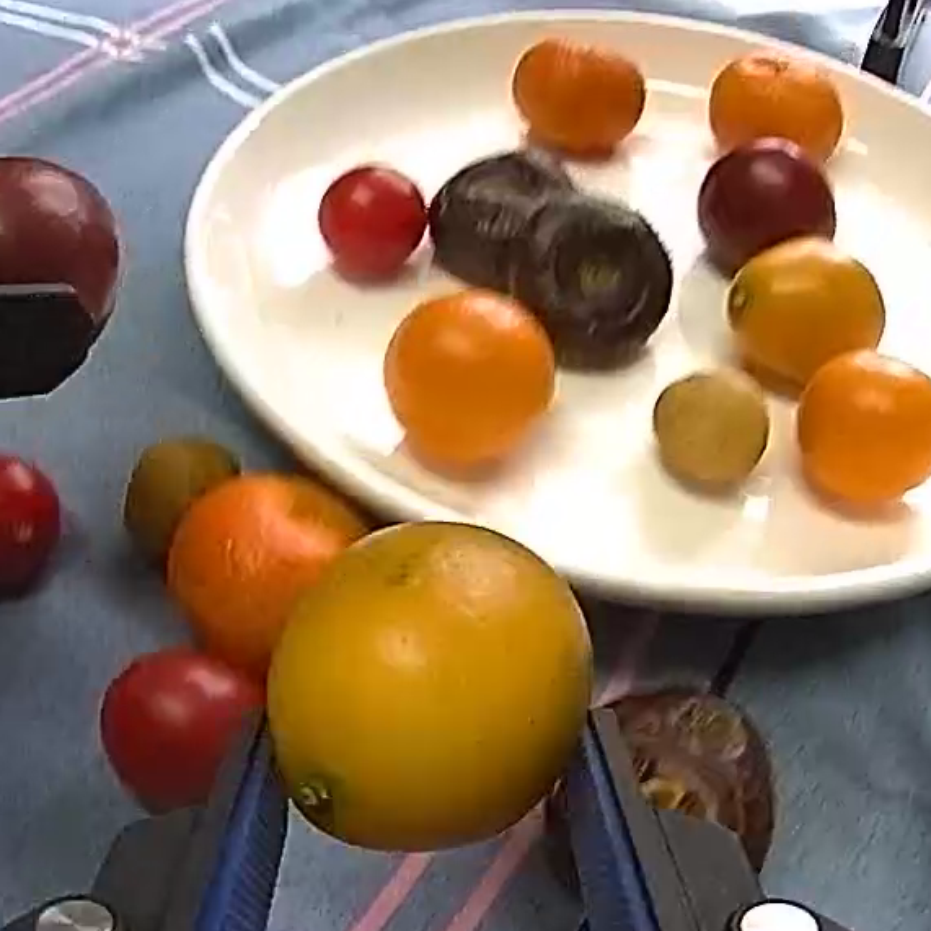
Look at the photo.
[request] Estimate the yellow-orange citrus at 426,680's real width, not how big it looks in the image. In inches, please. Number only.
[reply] 1.4
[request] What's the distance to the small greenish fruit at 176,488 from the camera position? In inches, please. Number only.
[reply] 8.3
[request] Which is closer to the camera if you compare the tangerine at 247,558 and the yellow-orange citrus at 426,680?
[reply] yellow-orange citrus
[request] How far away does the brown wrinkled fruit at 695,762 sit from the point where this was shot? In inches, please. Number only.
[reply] 6.5
